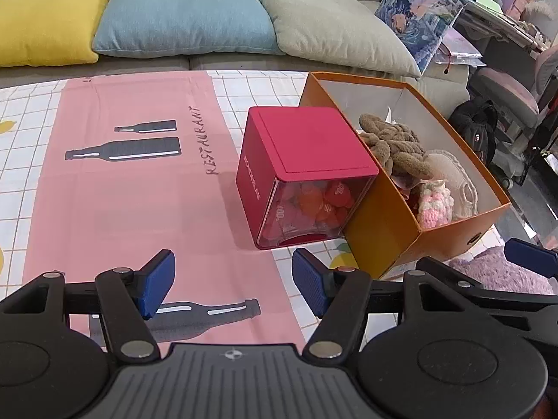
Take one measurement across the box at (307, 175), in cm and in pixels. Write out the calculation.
Real span ≈ 16.6 cm
Edges: (307, 107), (307, 242)
Span in the image = 242 - 107 = 135 px
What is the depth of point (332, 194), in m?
0.34
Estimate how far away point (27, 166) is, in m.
0.41
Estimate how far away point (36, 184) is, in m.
0.40
